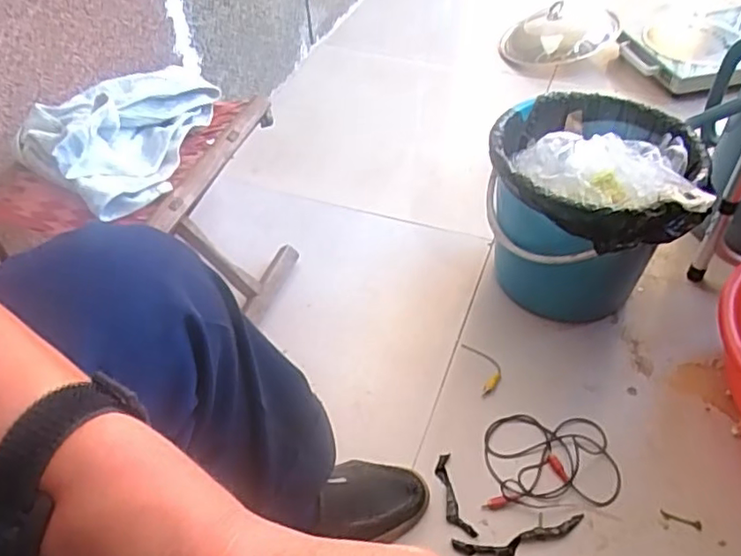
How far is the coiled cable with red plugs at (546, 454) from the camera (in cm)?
77.2
